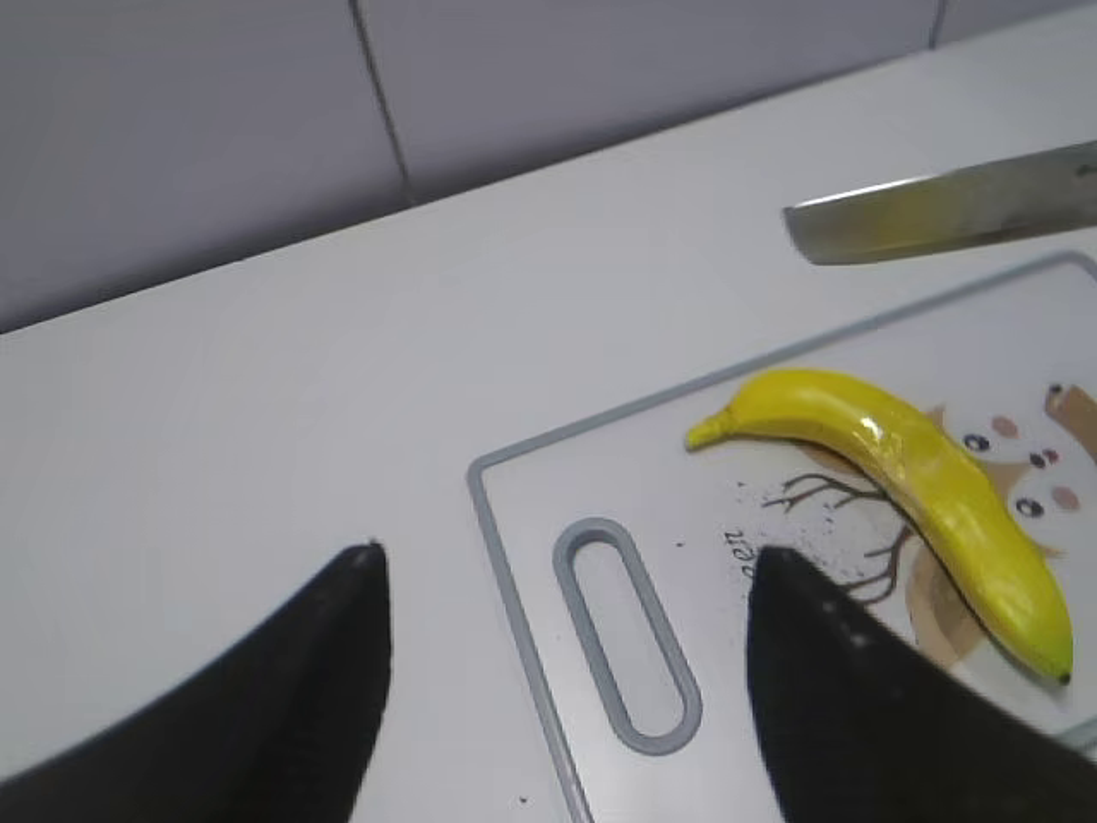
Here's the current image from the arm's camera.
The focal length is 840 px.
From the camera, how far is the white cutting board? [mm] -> 447
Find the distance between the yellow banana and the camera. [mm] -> 352
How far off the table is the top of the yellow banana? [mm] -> 38
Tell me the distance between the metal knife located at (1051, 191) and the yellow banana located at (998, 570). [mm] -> 286
